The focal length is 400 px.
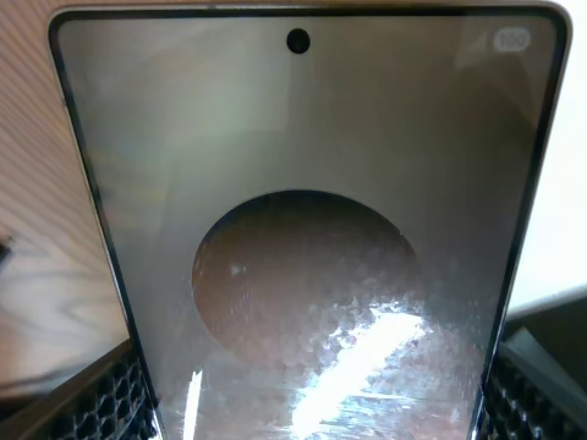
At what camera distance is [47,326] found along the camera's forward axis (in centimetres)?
42.3

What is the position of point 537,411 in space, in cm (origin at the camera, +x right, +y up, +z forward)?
(4.6, -3.6, 7.1)

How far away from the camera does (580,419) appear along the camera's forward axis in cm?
5.9

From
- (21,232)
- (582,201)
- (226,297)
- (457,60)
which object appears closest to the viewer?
(457,60)

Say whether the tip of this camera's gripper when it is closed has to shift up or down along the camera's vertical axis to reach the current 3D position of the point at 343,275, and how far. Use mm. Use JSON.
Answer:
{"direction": "up", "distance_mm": 22}

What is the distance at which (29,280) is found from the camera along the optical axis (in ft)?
1.13

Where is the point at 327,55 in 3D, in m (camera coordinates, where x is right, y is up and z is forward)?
(0.006, 0.027, 0.065)

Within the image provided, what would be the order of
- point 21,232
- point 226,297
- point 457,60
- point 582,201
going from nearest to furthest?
point 457,60 → point 226,297 → point 21,232 → point 582,201

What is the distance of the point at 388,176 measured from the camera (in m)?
0.07

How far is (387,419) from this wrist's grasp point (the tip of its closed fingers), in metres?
0.02

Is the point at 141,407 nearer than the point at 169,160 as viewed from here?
No

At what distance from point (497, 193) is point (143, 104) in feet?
0.22

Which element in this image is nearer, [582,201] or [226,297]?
[226,297]

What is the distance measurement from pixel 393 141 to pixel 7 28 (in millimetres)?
202

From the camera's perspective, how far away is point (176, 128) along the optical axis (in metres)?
0.07

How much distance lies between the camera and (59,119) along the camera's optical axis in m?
0.24

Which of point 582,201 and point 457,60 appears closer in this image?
point 457,60

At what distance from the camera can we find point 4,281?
1.071 ft

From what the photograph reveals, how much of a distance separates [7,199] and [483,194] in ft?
0.95

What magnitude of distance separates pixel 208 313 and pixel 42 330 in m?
0.42

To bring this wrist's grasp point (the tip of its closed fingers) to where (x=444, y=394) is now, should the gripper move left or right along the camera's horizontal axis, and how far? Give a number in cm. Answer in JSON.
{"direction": "right", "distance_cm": 2.9}

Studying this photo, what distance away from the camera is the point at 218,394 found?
0.320ft

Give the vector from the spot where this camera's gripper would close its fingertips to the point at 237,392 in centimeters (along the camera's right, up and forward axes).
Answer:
(-2.0, -0.8, 0.2)

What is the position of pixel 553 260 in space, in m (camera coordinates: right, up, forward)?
(0.457, -0.072, 0.661)

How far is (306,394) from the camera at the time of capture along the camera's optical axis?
95 mm

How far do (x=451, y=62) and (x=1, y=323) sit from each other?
1.424ft

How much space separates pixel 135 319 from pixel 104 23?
59 mm
